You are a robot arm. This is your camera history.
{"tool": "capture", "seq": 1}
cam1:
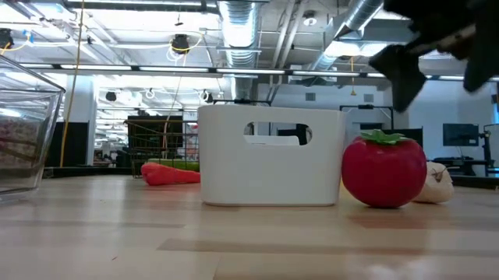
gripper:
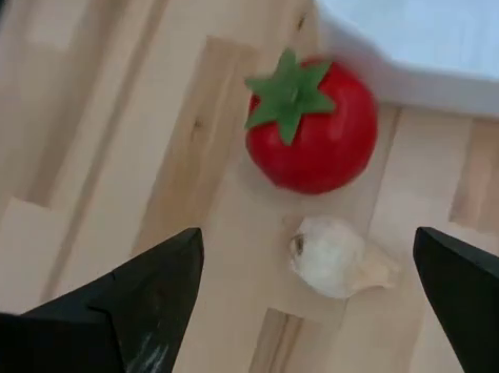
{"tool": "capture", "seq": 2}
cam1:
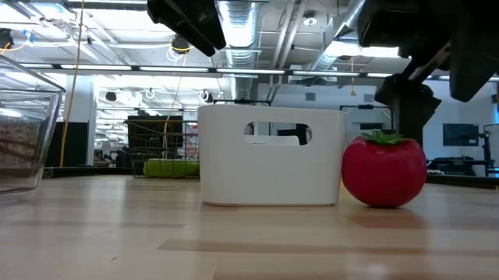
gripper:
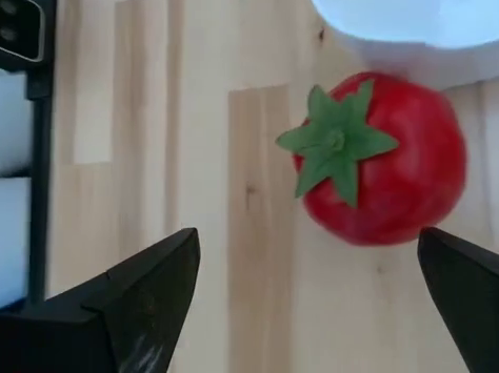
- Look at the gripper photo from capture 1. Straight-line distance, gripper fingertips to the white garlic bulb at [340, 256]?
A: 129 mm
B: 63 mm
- B
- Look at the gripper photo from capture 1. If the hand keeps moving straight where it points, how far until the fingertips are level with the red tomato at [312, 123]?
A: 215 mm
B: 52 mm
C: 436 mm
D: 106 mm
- B
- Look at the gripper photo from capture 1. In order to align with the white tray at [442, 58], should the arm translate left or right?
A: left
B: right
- B
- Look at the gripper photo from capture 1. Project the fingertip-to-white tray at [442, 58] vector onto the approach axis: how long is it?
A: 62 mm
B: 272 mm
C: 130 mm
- C
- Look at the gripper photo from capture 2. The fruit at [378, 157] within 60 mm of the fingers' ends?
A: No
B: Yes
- B
